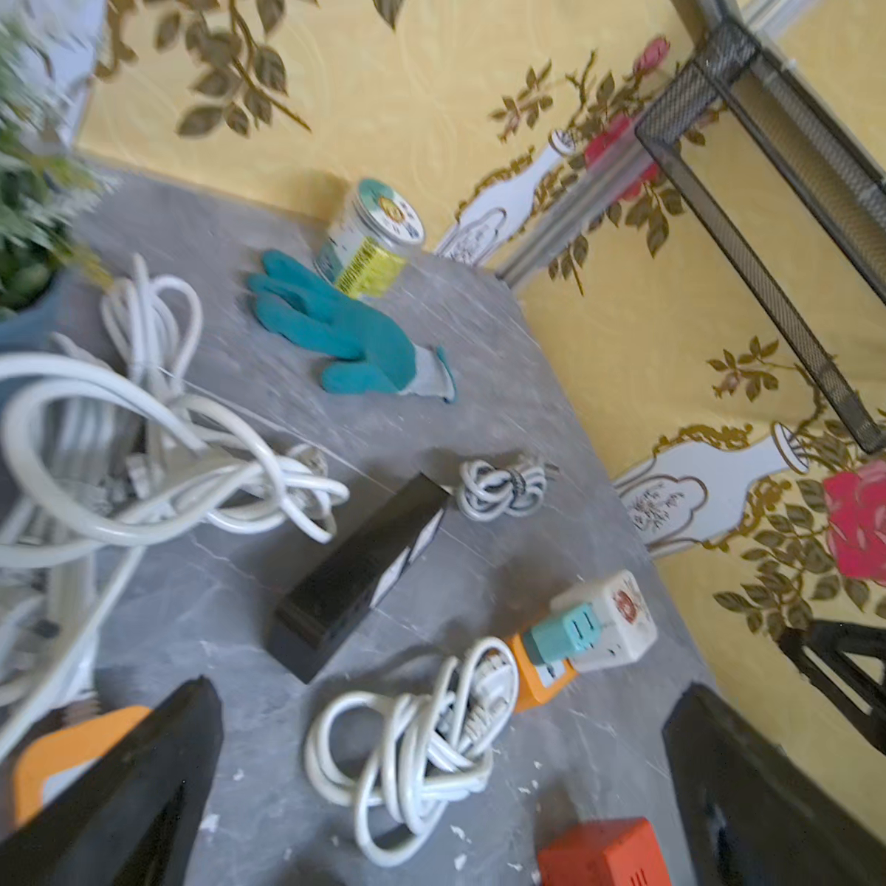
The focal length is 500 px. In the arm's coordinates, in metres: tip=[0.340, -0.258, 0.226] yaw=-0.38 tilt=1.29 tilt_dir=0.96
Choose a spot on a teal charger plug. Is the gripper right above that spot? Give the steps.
Teal charger plug: pixel (565, 632)
Where the gripper would land: (134, 823)
Error right in the picture ≈ 0.232 m
Error up in the picture ≈ 0.114 m
Picture right, in the arm's axes = (cos(yaw), sin(yaw)) = (cos(-0.38), sin(-0.38)) = (0.929, -0.371)
Picture up, in the arm's axes = (-sin(yaw), cos(yaw)) = (0.371, 0.929)
Move = error right × picture right + error up × picture up = 0.232 × (0.929, -0.371) + 0.114 × (0.371, 0.929) = (0.258, 0.020) m
Target = tip + move = (0.340, -0.258) + (0.258, 0.020) = (0.598, -0.238) m
Distance to move = √(0.258² + 0.020²) = 0.259 m
Lined up (within 0.02 m)? 0.259 ≥ 0.02, so no
